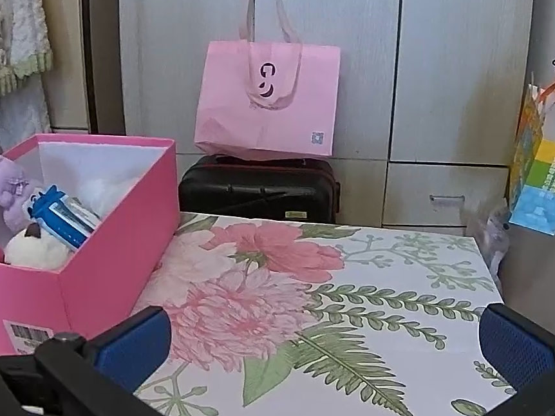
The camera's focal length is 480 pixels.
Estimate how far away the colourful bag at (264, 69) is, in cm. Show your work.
Real size ≈ 30.9 cm
Edge pixels: (205, 63), (338, 77)
Size in pixels = √((338 - 205)² + (77 - 63)²) = 134 px
Depth = focal length × real size / size in pixels = 480 × 30.9 / 134 = 110.7 cm
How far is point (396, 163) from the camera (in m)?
1.250
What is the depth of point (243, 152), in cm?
107.8
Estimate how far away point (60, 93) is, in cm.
126.0
